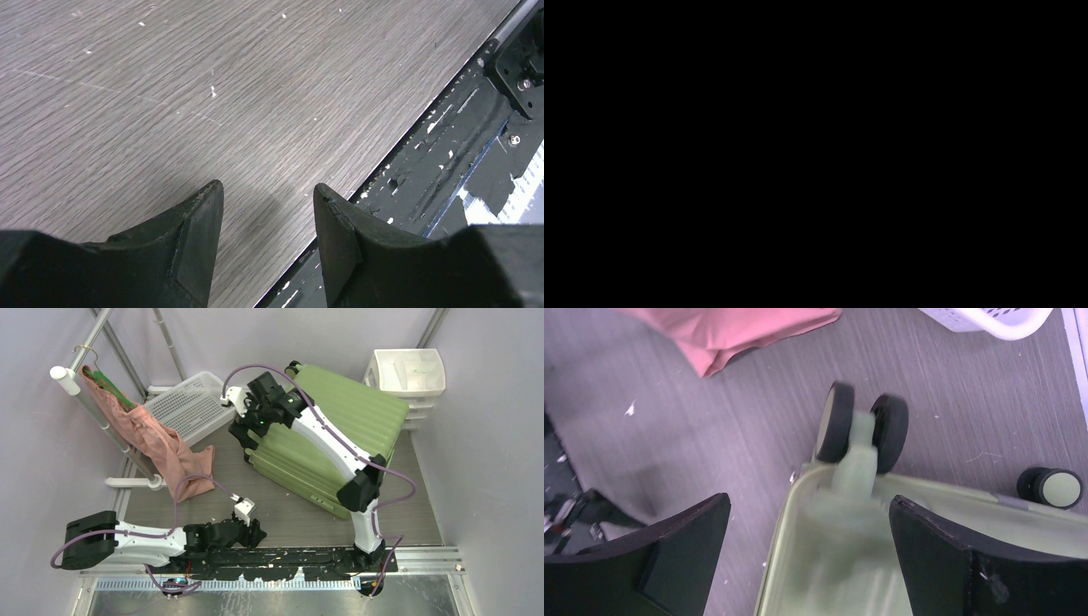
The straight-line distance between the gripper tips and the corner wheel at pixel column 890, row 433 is 6.3 cm.
